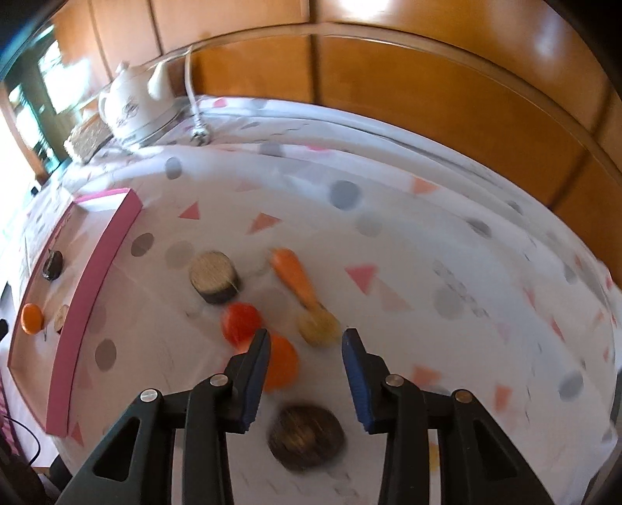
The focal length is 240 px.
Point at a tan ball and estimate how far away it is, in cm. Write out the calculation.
Pixel: (319, 328)
Endpoints: (300, 334), (338, 320)
Span in the image = √((338 − 300)² + (334 − 320)²) = 40 px
Physical span ≈ 2.7 cm
Distance = focal length × physical span ÷ span in the image = 240 × 2.7 ÷ 40 = 16.2 cm
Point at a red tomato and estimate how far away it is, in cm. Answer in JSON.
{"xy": [241, 322], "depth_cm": 15.4}
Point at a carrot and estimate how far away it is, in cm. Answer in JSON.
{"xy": [294, 278], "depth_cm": 17.8}
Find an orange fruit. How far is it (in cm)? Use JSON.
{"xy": [281, 365], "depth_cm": 13.1}
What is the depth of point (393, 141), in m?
0.261
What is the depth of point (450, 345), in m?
0.158
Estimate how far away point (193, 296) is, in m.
0.185
